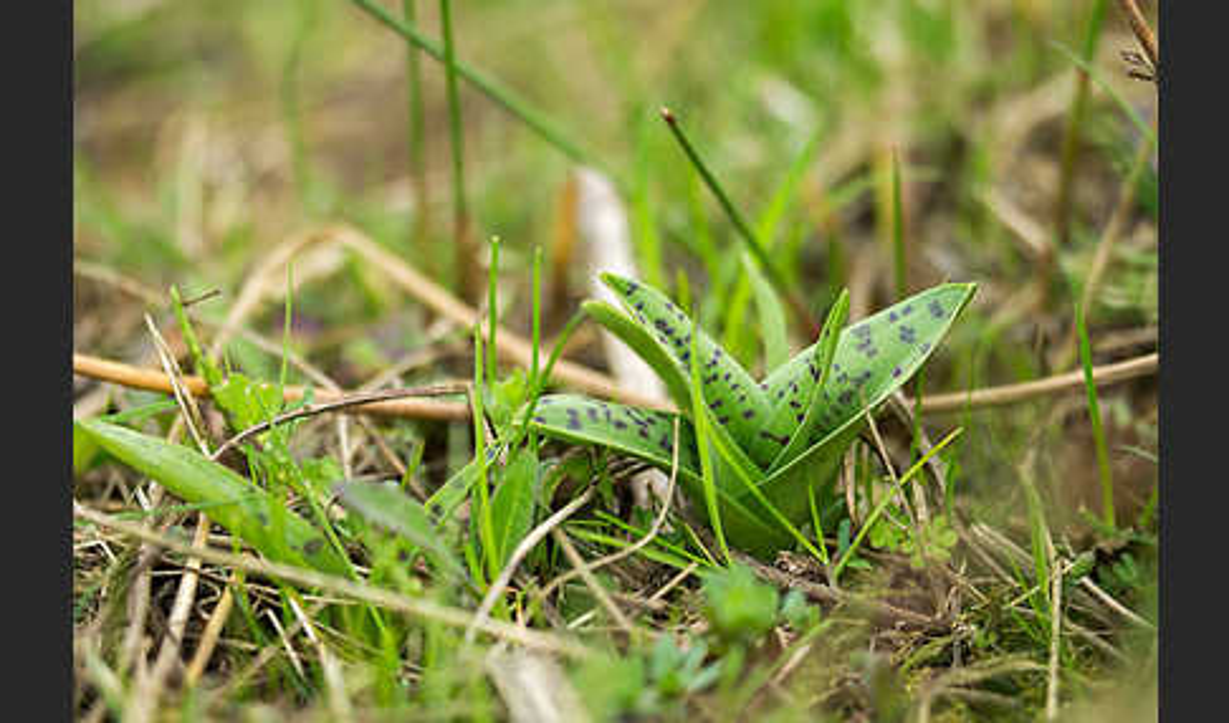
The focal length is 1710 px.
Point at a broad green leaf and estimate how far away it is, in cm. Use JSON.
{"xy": [221, 496], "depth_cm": 43.3}
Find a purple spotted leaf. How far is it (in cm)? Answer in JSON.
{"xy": [866, 385], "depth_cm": 44.1}
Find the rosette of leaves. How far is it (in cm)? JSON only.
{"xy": [744, 415], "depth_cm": 45.0}
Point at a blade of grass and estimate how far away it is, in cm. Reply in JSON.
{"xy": [704, 448], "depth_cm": 42.6}
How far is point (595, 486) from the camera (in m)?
0.456
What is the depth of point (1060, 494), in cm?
50.0
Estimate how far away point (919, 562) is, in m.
0.435
